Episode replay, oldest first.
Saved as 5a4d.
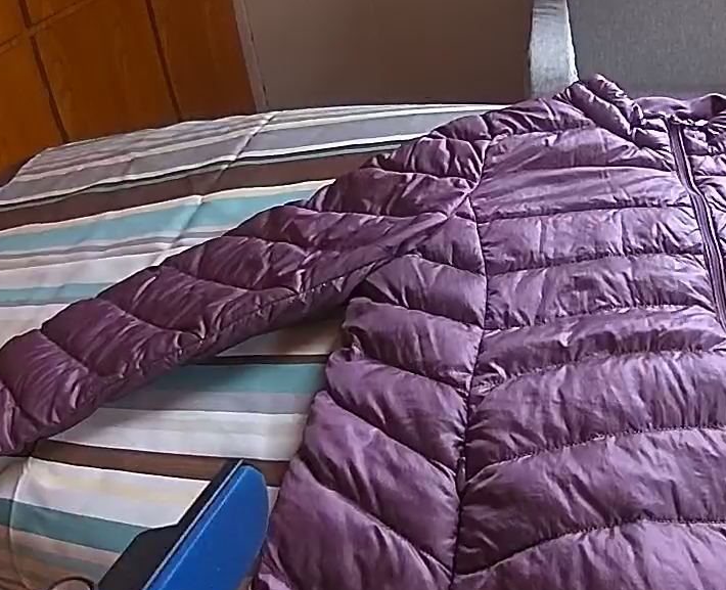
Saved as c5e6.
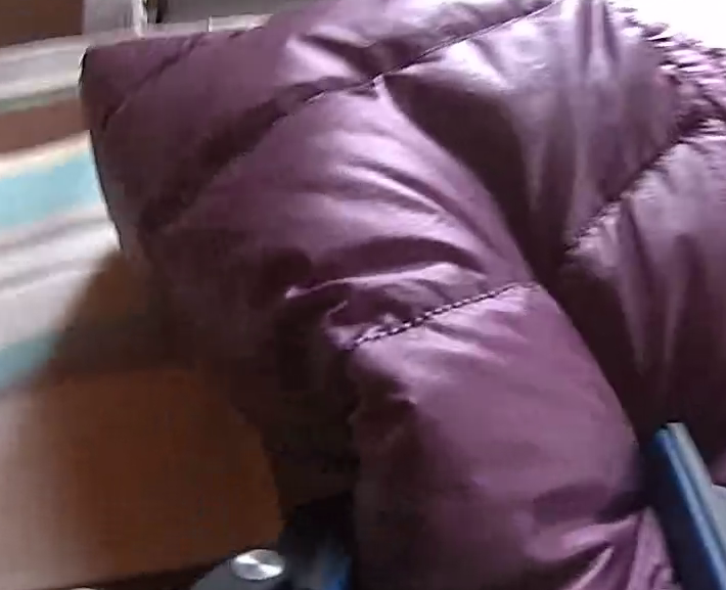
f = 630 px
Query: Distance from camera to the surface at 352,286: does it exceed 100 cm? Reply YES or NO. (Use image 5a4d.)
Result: NO
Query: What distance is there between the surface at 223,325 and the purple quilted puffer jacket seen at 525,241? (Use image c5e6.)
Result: The distance is about 5.9 cm.
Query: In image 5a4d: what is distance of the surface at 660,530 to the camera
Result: The camera is 21.0 cm from the surface at 660,530.
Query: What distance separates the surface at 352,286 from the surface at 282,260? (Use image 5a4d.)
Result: I'd say 6.1 cm.
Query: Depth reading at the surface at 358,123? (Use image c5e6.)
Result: Depth: 11.6 cm.
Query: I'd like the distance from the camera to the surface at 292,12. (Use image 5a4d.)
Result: Depth: 158.5 cm.
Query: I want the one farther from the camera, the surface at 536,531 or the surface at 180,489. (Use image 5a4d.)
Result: My answer is the surface at 180,489.
